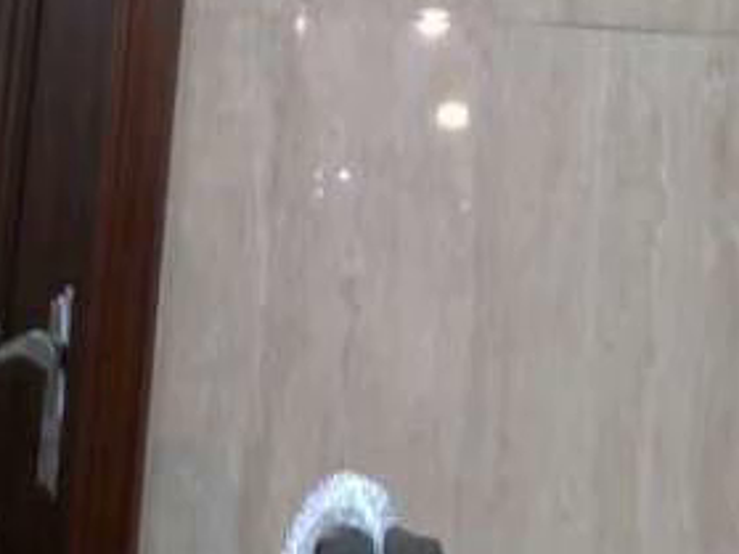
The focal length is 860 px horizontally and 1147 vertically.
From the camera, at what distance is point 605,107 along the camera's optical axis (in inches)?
26.52

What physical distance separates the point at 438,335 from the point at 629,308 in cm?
14.3

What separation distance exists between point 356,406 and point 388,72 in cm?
20.2

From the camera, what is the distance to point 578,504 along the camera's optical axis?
646mm

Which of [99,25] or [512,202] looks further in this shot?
[99,25]

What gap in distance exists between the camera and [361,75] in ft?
2.300

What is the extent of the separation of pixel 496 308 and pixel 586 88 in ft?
0.478

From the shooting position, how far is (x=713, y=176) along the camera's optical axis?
25.91 inches

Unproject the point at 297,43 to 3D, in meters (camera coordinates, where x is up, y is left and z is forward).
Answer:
(0.143, 0.060, 0.711)

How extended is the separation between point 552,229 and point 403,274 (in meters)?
0.116

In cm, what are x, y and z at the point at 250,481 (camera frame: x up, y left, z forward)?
(-12.0, 9.4, 67.7)

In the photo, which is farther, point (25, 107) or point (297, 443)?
point (25, 107)

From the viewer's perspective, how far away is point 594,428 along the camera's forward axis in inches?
25.60

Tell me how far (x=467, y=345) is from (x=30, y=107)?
1.565ft

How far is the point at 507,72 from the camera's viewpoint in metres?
0.686

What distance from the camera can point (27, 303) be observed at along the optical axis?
0.824 m

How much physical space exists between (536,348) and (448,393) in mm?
71

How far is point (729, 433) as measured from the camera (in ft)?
2.097

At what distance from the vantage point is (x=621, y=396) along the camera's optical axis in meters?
0.651

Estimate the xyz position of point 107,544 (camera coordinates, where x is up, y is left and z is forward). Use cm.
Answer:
(-15.6, 20.5, 66.4)

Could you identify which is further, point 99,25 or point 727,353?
point 99,25
